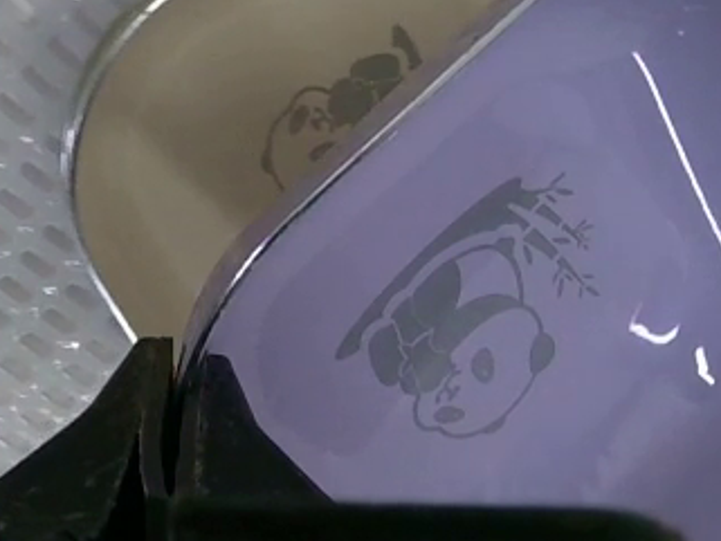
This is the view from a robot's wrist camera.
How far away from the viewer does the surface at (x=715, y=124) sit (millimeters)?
~190 mm

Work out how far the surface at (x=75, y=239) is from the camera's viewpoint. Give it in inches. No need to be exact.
~9 in

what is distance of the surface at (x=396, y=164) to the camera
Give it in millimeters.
~168 mm

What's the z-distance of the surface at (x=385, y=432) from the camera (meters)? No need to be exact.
~0.18 m

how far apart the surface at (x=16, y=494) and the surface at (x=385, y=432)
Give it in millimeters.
~112 mm

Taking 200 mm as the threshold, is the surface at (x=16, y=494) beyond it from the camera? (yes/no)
no

